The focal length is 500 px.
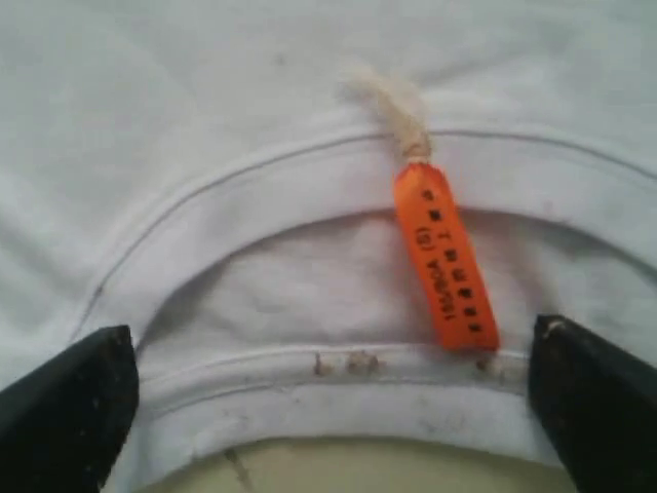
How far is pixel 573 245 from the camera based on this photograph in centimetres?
11.6

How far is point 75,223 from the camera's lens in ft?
0.439

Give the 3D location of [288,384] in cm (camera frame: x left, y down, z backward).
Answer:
(0.9, 4.0, -12.7)

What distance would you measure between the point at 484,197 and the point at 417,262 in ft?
0.074

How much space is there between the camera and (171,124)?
5.01 inches

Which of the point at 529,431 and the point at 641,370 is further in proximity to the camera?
the point at 529,431

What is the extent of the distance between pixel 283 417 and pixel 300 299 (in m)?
0.031

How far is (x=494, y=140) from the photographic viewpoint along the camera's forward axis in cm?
11.6

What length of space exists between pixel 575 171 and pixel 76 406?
0.114m

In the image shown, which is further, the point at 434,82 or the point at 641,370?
the point at 434,82

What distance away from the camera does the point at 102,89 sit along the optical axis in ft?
0.423

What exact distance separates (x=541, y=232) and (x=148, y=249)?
0.095 m

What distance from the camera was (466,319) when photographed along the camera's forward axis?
0.113 m

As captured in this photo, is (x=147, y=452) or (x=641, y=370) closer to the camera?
(x=641, y=370)

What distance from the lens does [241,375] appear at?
0.416 feet

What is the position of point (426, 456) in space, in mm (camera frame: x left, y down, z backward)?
(-25, 59, -128)

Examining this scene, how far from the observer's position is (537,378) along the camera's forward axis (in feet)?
0.381

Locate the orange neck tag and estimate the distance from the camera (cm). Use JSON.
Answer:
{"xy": [445, 257], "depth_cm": 11.0}

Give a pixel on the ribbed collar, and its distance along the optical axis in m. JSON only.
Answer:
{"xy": [308, 401], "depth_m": 0.127}
